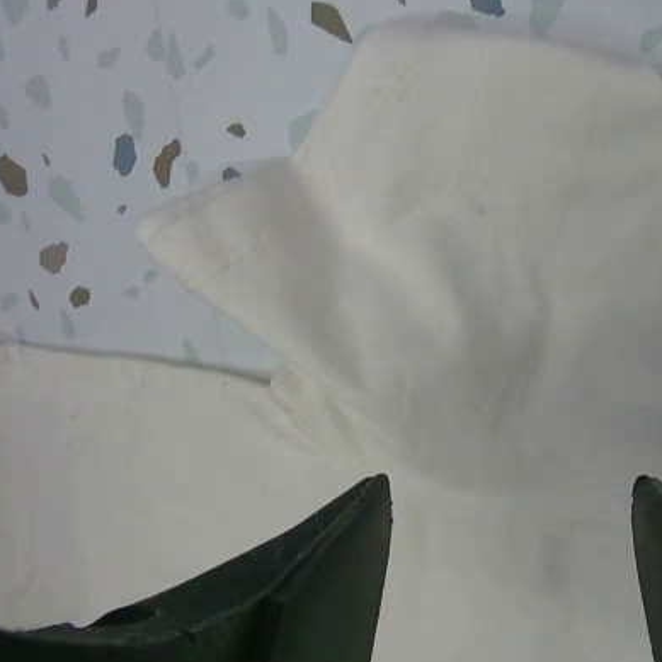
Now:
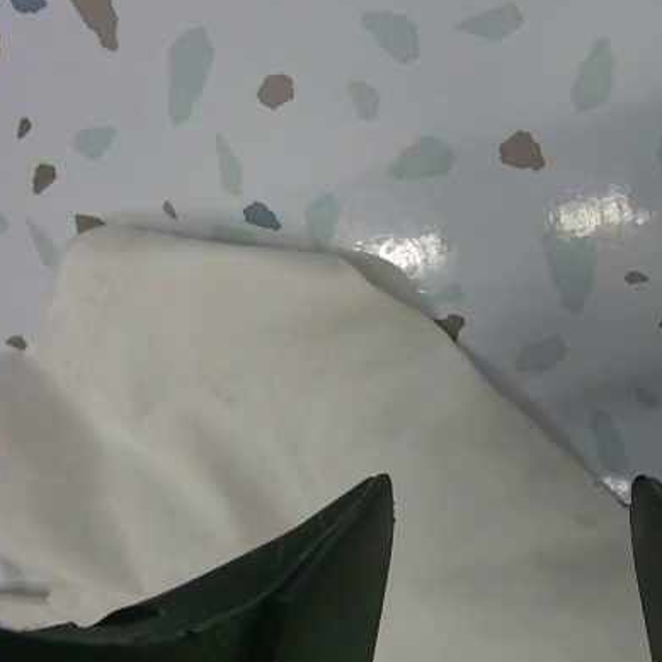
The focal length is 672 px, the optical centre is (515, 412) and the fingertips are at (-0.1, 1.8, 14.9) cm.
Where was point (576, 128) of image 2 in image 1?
out of view
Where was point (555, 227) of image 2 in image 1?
out of view
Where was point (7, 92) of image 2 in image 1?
out of view
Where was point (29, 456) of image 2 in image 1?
[282, 246]
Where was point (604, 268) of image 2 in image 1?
out of view
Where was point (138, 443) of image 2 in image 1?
[383, 249]
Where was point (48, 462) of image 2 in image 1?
[297, 252]
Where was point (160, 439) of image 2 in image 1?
[406, 246]
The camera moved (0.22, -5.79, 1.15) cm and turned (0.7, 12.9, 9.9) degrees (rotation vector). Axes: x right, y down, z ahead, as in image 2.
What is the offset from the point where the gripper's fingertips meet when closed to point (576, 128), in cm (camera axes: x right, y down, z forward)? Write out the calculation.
In image 1: out of view, so can't triangulate
Depth ≈ 15.6 cm
Right of the camera = (x − centre x) × depth ÷ focal length = (576 − 515) × 15.6 ÷ 672 = 1.4 cm
Down from the camera = (y − centre y) × depth ÷ focal length = (128 − 412) × 15.6 ÷ 672 = -6.6 cm
From the fingertips = (right, down, depth) − fingertips = (1.4, -6.6, 15.6) − (-0.1, 1.8, 14.9) = (1.5, -8.4, 0.7) cm
If I closed now, would that point be between the fingertips? no
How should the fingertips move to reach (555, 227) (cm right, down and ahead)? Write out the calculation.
In image 1: out of view, so can't triangulate
Depth ≈ 16.4 cm
Right of the camera = (x − centre x) × depth ÷ focal length = (555 − 515) × 16.4 ÷ 672 = 1.0 cm
Down from the camera = (y − centre y) × depth ÷ focal length = (227 − 412) × 16.4 ÷ 672 = -4.5 cm
From the fingertips = (right, down, depth) − fingertips = (1.0, -4.5, 16.4) − (-0.1, 1.8, 14.9) = (1.1, -6.3, 1.5) cm
If I closed now, would that point be between the fingertips? no
